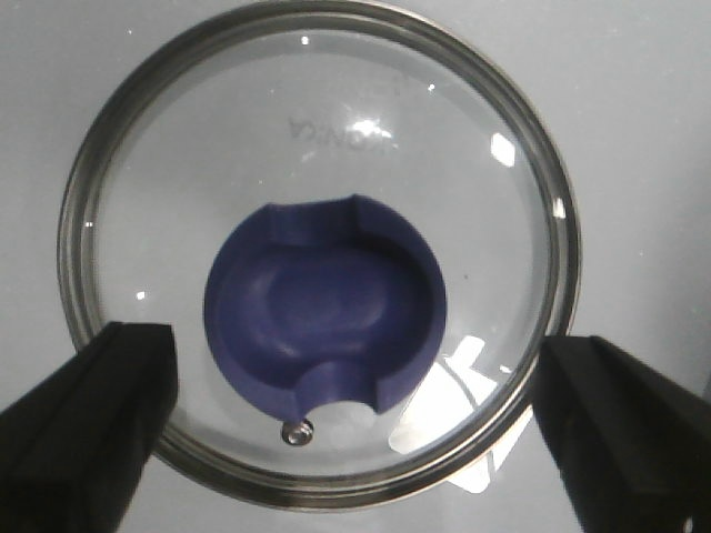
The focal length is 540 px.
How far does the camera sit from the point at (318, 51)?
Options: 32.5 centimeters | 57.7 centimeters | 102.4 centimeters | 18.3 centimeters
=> 18.3 centimeters
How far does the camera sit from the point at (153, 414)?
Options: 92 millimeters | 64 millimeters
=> 92 millimeters
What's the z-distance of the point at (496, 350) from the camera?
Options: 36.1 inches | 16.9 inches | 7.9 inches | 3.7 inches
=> 7.9 inches
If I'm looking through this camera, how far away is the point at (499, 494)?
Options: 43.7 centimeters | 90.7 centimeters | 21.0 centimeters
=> 21.0 centimeters
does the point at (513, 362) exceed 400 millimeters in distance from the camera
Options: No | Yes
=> No
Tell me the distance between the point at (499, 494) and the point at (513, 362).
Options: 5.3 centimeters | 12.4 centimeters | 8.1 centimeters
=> 5.3 centimeters
